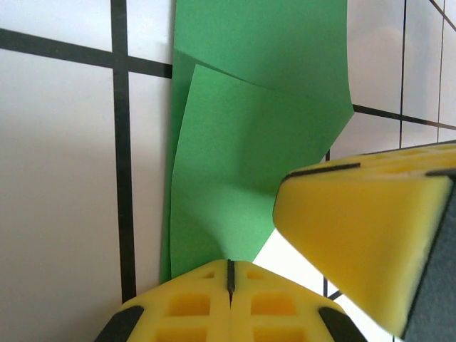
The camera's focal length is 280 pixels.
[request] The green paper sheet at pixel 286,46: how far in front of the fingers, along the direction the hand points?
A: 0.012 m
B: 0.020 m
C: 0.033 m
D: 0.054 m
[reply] D: 0.054 m
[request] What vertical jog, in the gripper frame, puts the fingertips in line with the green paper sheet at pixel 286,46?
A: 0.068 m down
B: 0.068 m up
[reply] B: 0.068 m up
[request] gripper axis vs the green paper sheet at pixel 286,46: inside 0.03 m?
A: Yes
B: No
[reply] B: No
